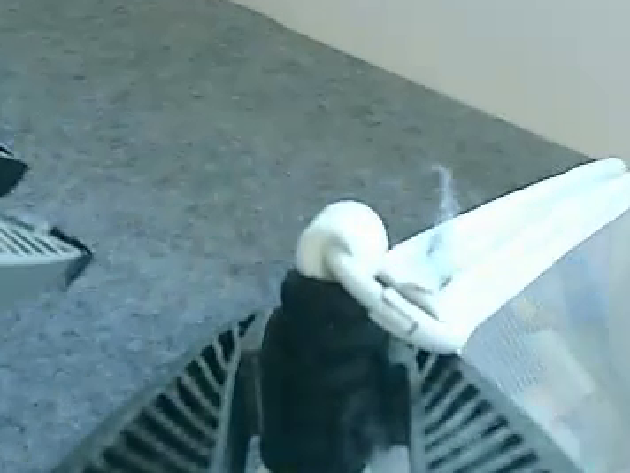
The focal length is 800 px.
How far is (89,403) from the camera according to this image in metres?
0.305

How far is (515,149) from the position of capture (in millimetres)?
493

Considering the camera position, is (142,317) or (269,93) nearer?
(142,317)

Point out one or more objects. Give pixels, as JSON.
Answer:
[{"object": "pouch", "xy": [567, 287]}, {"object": "white ring", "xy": [345, 238]}]

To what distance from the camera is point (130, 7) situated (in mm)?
540

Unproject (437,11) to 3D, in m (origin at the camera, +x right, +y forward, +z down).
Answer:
(0.083, 0.528, -0.152)

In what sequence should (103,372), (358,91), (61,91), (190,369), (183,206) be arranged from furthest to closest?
(358,91), (61,91), (183,206), (103,372), (190,369)

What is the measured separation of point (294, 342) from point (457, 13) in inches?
17.88

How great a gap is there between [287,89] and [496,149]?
13.6 cm

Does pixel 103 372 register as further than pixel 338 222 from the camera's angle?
Yes

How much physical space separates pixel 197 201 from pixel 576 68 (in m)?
0.267

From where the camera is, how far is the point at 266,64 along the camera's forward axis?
1.690ft

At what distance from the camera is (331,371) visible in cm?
10.9

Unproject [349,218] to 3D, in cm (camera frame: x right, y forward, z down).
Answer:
(0.5, 11.0, -0.2)

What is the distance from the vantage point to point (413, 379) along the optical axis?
0.105m

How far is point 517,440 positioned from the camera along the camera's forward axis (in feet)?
0.308

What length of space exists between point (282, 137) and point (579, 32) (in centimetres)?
20.4

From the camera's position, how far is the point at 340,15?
0.567m
